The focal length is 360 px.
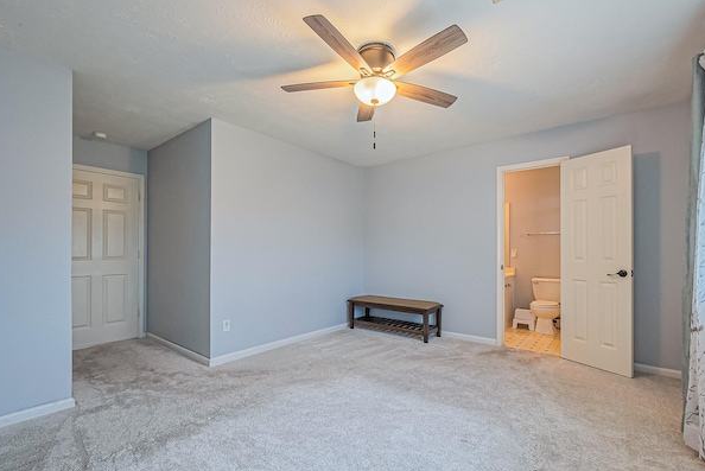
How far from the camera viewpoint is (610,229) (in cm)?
322

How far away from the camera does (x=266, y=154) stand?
12.8ft

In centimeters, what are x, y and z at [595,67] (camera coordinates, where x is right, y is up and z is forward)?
(164, 114, 242)

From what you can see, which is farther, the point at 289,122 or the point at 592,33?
the point at 289,122

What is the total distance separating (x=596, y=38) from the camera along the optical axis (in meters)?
2.10

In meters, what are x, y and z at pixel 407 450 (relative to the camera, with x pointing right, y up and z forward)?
(0.30, -1.18, 1.98)

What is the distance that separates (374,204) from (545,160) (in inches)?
89.6

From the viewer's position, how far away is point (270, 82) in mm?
2640

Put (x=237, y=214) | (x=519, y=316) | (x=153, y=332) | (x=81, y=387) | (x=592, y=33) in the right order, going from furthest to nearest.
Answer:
(x=519, y=316) → (x=153, y=332) → (x=237, y=214) → (x=81, y=387) → (x=592, y=33)

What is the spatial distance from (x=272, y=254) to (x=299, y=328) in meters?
0.97

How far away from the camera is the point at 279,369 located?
10.7ft

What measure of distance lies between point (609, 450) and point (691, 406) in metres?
0.53

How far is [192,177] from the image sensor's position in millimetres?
3648

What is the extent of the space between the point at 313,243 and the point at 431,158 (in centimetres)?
187

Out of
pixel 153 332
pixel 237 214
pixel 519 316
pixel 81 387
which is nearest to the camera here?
pixel 81 387

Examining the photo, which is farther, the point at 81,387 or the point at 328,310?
the point at 328,310

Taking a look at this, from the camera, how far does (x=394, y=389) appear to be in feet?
9.20

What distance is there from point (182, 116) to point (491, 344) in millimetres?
4002

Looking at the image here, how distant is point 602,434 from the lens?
2127mm

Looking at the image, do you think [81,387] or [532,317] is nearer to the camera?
[81,387]

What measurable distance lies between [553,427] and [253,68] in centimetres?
302

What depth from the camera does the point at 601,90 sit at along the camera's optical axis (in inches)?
110

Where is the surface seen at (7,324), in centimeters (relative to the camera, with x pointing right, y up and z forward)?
(-217, -56, 222)
